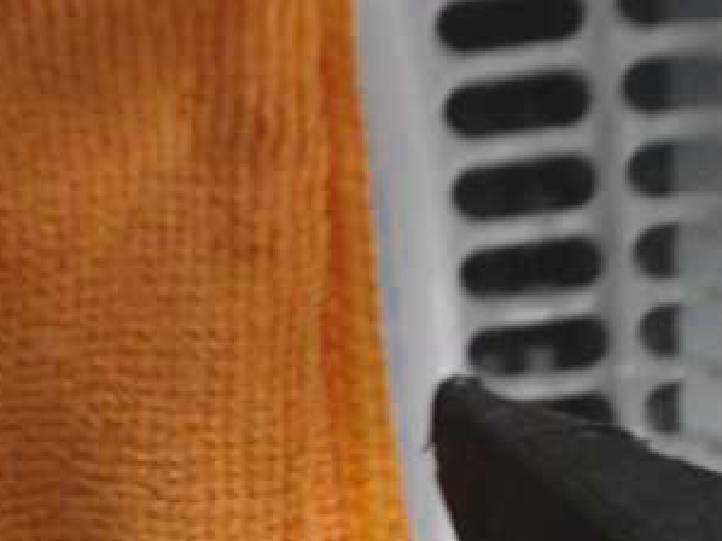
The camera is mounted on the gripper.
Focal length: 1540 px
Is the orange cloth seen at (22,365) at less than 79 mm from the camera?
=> no
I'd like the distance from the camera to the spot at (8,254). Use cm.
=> 15.9 cm, roughly.
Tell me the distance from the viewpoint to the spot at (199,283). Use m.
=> Around 0.161 m.
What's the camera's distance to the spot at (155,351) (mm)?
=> Looks like 160 mm.
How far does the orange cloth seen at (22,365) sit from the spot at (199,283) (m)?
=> 0.021 m
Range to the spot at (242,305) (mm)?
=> Around 163 mm.
